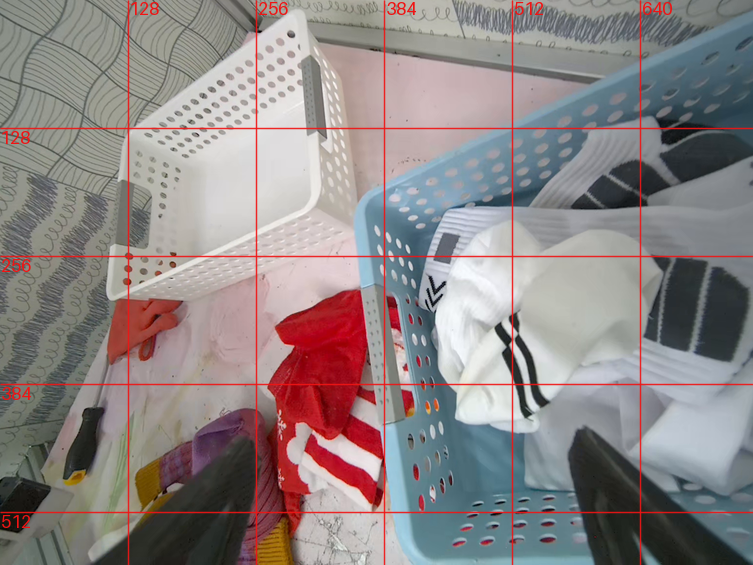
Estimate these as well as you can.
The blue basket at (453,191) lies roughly 18.3 cm from the fingertips.
